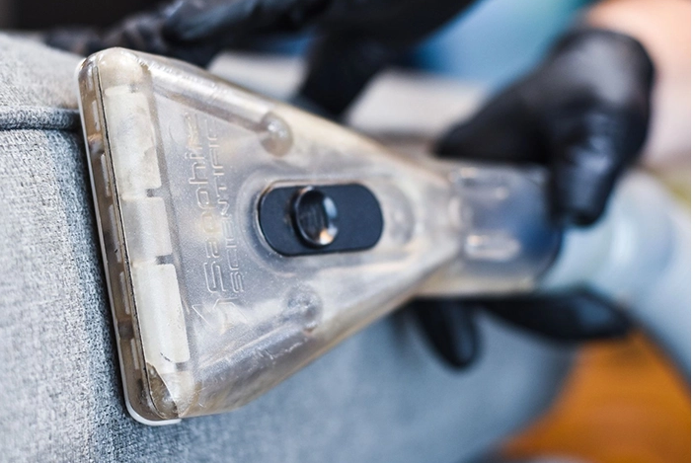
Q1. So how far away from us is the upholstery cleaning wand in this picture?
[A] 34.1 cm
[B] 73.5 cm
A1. A

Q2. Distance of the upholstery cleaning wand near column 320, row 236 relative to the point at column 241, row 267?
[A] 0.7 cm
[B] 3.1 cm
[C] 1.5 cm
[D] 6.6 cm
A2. B

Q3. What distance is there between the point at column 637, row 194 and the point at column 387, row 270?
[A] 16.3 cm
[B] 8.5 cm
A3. A

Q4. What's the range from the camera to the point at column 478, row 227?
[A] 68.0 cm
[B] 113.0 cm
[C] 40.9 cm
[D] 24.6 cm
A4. C

